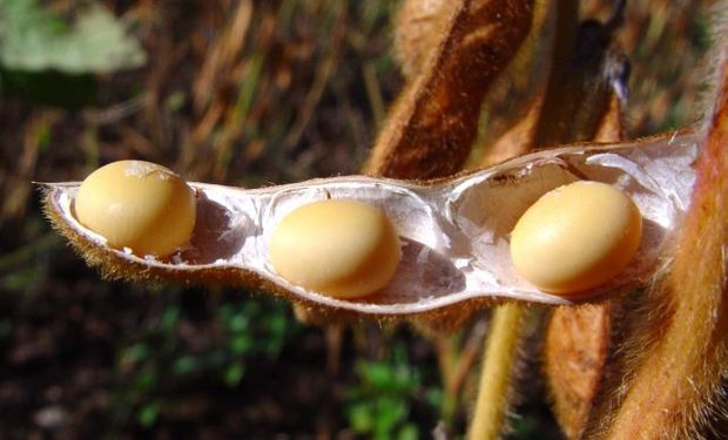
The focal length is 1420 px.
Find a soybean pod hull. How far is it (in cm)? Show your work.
Position in the image: (424, 227)
Edge pixels: (86, 255), (687, 198)
Apparent span = √((687 − 86)² + (255 − 198)²) = 604 px
True span ≈ 3.9 cm
Distance = focal length × true span / apparent span = 1420 × 3.9 / 604 = 9.2 cm
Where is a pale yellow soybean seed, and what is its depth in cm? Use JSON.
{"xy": [336, 248], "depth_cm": 8.5}
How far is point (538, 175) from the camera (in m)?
0.090
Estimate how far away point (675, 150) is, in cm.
8.7
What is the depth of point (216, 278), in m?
0.089
